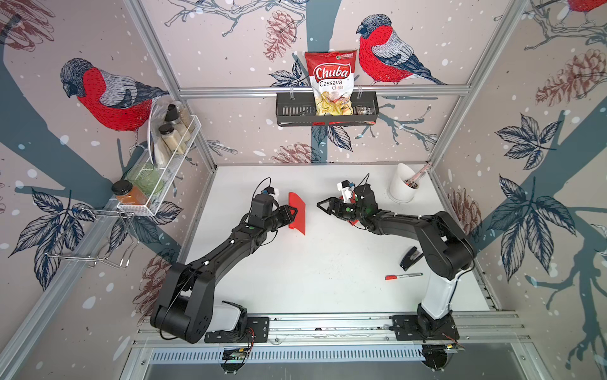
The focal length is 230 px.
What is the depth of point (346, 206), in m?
0.842
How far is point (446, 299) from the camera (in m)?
0.589
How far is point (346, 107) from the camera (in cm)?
89.2
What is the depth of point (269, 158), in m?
1.260
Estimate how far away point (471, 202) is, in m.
0.985
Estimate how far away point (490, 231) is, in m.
0.886
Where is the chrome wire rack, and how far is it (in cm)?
(98, 235), 57.1 cm
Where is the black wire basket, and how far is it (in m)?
(293, 109), 0.956 m
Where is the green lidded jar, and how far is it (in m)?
(144, 174), 0.726 m
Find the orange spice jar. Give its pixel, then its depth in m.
(126, 193), 0.605 m
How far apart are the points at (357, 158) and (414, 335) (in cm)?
82.1
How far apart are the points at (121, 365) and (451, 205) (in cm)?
139.5
